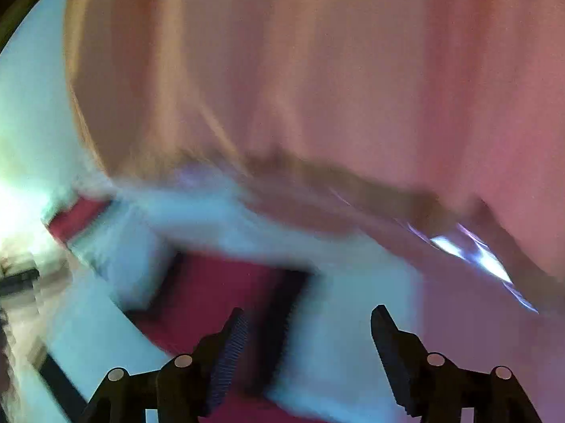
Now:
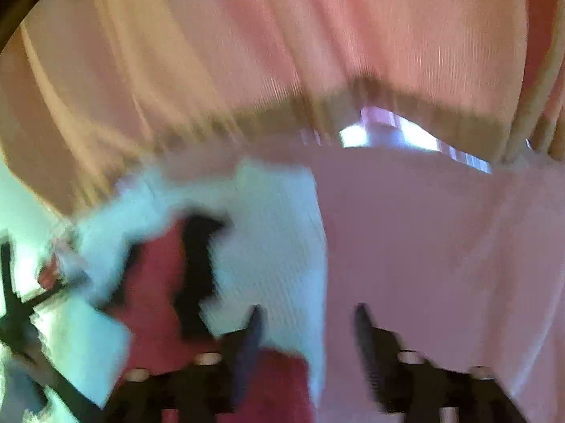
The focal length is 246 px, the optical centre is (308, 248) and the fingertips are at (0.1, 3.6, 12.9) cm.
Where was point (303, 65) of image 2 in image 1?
[452, 174]
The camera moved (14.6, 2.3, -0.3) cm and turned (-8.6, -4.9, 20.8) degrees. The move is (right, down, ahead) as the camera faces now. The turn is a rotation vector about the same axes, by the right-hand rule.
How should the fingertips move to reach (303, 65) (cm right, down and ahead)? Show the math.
Same point in image 1: (452, 174)
Lens distortion: too large to triangulate
Depth ≈ 21.9 cm
Right of the camera ≈ -0.6 cm
Down from the camera ≈ -20.5 cm
Offset = (right, down, depth) - fingertips = (-0.6, -20.5, 21.9) - (0.1, 3.6, 12.9) = (-0.7, -24.1, 9.0) cm
Between the fingers? no
